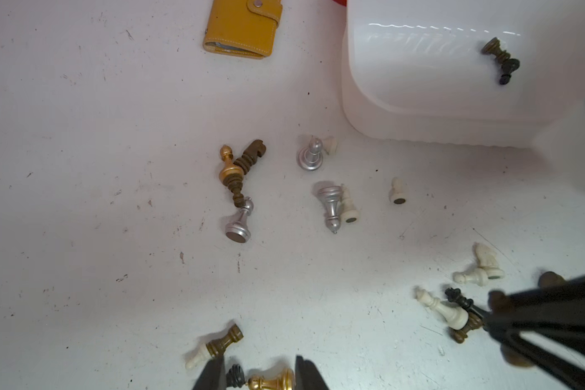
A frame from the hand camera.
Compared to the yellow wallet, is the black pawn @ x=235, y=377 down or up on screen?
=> down
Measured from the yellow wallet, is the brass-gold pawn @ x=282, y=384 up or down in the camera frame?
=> down
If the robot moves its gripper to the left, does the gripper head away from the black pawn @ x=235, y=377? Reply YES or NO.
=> NO.
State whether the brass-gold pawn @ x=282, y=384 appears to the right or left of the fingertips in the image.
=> right
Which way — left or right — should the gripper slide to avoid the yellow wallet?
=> right
